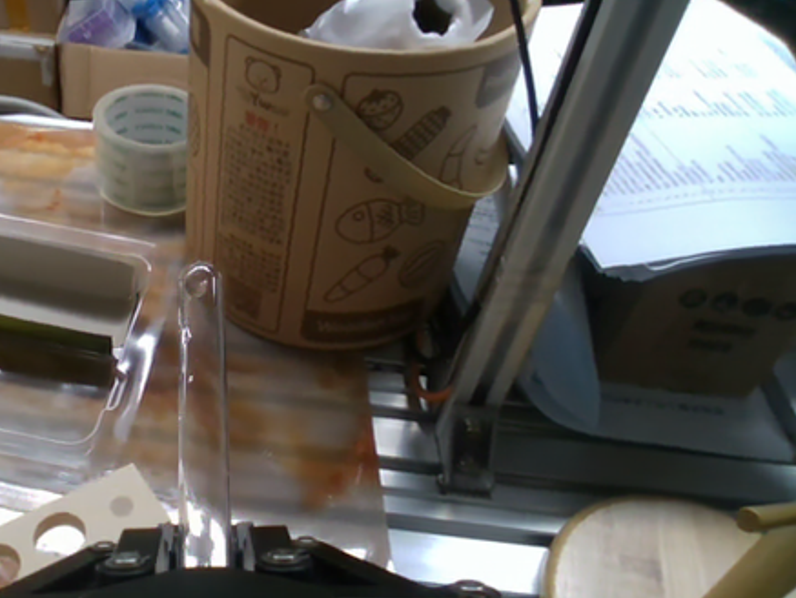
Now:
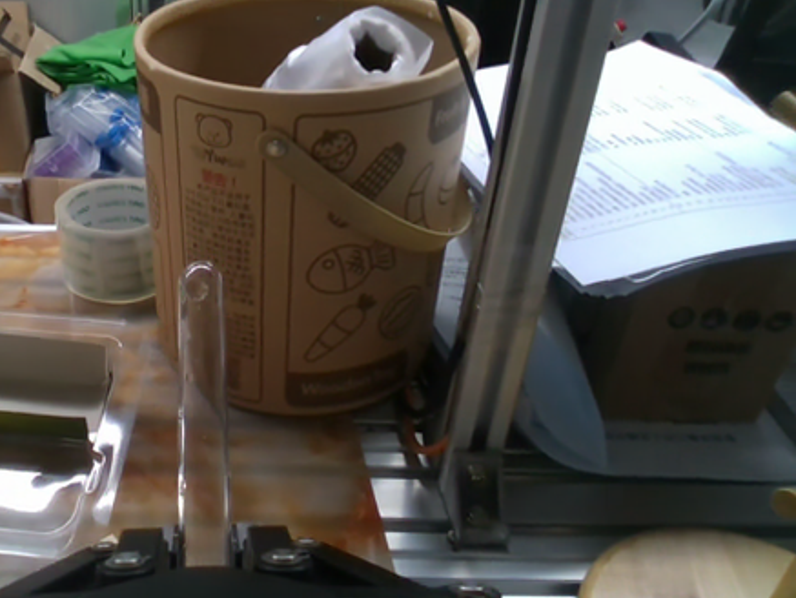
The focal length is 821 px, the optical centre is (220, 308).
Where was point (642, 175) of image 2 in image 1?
[680, 153]
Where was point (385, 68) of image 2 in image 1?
[441, 31]
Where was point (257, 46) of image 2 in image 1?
out of view
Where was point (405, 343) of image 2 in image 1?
[422, 292]
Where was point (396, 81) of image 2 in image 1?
[450, 46]
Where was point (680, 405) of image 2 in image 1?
[677, 376]
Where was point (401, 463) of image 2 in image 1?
[403, 405]
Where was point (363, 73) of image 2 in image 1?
[418, 35]
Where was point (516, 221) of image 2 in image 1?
[547, 206]
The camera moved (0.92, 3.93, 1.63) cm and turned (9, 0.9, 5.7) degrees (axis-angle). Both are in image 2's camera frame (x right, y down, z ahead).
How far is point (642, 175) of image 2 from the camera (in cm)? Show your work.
Match in image 1: (680, 153)
Lens distortion: small
Without the rotation = (680, 153) rotated by (-9, -0.9, -5.7) degrees = (643, 242)
Parallax in y = 242 - 175 = 67 px
Pixels from centre = 242 - 308 = -66 px
Depth = (focal length * move down - pixels from centre * move ahead) / parallax = (821 * 3.93 - (-66) * 1.63) / 67 = (3226.53 - (-107.58)) / 67 = 3334.11 / 67 = 49.8 cm
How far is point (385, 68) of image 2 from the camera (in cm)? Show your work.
Match in image 1: (441, 31)
Lens distortion: small
Without the rotation = (441, 31) rotated by (-9, -0.9, -5.7) degrees = (397, 150)
Parallax in y = 150 - 68 = 82 px
Pixels from centre = 150 - 308 = -158 px
Depth = (focal length * move down - pixels from centre * move ahead) / parallax = (821 * 3.93 - (-158) * 1.63) / 82 = (3226.53 - (-257.54)) / 82 = 3484.07 / 82 = 42.5 cm
